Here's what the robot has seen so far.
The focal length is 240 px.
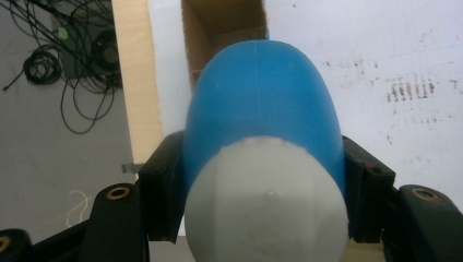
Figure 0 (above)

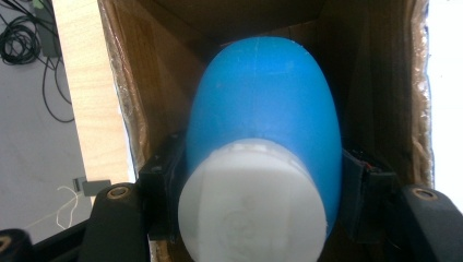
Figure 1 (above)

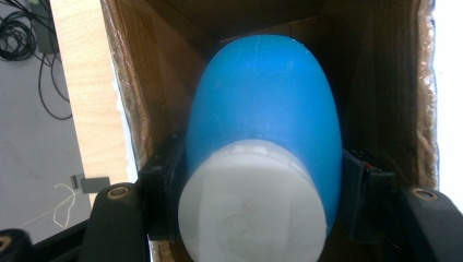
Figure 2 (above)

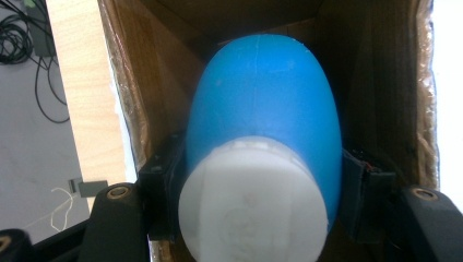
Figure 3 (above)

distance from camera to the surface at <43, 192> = 1186 mm
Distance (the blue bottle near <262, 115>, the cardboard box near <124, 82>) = 53 mm
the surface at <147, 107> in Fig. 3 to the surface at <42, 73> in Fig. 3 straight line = 1334 mm
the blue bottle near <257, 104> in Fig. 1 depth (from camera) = 70 mm
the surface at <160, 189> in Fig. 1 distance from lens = 67 mm
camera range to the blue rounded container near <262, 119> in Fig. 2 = 69 mm
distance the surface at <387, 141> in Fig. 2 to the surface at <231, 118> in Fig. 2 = 52 mm
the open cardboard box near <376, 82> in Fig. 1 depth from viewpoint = 92 mm
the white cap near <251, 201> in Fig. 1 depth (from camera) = 55 mm
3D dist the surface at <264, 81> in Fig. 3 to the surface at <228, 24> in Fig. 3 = 128 mm
